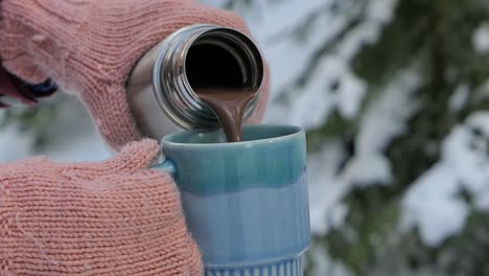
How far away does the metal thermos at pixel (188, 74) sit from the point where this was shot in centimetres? 58.8 centimeters
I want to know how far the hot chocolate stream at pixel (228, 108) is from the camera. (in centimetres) 52.2 centimeters
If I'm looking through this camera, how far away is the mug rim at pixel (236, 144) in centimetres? 46.9 centimeters
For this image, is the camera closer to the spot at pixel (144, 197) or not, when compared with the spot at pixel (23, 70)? Yes
